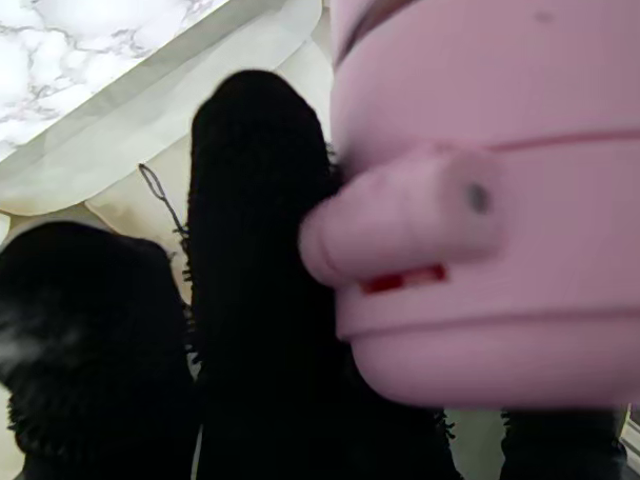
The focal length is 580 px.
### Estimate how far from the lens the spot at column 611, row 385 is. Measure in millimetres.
Close to 59 millimetres.

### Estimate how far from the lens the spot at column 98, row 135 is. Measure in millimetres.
Close to 592 millimetres.

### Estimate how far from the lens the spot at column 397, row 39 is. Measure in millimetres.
Close to 74 millimetres.

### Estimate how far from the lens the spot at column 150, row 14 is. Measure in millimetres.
Close to 416 millimetres.

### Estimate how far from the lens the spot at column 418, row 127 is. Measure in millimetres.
Close to 70 millimetres.

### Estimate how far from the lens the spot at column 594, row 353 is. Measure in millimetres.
Close to 58 millimetres.

